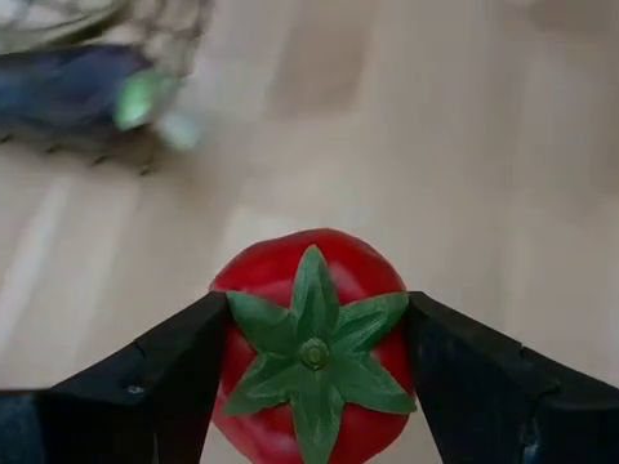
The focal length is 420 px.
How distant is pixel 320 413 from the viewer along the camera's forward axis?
90 millimetres

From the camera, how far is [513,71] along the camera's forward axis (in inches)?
9.62

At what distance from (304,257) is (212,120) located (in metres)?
0.14

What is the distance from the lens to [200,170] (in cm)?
20.3

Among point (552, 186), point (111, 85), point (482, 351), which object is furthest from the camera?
point (552, 186)

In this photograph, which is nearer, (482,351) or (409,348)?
(482,351)

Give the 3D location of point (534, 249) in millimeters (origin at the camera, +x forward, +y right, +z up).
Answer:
(209, 108, -8)

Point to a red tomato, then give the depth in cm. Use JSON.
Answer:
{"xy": [308, 338], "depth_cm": 9.4}

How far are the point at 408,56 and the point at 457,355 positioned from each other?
205 millimetres

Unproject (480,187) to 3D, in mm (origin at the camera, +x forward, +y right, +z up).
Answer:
(217, 86, 22)

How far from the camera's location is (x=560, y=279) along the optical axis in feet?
0.67

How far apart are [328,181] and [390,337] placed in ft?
0.40

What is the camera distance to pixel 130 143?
0.20 metres

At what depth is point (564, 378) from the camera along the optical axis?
66mm

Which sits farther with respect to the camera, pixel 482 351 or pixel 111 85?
pixel 111 85

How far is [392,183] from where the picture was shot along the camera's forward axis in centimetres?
21.3

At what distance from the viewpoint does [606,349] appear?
0.650ft

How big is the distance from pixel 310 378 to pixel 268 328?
14mm
